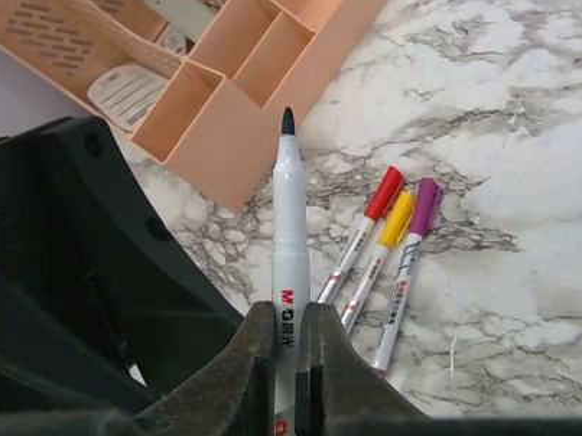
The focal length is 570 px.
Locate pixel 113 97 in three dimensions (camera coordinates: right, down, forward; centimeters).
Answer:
(-19.9, -13.5, 65.4)

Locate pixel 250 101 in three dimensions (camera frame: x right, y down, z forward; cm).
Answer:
(-3.2, -9.2, 45.8)

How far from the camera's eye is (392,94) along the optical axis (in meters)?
0.453

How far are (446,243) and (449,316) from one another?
0.050 metres

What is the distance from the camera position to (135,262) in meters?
0.178

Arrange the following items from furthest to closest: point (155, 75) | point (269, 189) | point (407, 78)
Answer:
point (155, 75), point (269, 189), point (407, 78)

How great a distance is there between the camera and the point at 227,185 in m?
0.477

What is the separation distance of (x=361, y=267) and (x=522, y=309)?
0.381ft

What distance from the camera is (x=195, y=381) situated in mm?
91

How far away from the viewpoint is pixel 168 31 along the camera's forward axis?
2.132 ft

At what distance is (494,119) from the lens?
1.277 ft

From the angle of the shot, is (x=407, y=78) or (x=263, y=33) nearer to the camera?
(x=407, y=78)

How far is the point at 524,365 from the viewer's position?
307 millimetres

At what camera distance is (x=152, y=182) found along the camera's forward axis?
1.943 feet

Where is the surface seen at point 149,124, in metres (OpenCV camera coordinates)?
(-0.117, -0.077, 0.481)

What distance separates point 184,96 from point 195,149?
0.068m

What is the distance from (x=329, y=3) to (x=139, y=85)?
0.835 ft

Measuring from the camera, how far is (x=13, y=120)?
679 mm

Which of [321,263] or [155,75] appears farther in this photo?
[155,75]

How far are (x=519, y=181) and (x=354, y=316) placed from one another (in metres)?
0.139

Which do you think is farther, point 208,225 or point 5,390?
point 208,225

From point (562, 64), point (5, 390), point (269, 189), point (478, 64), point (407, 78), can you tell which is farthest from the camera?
point (269, 189)

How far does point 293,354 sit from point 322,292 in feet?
0.993
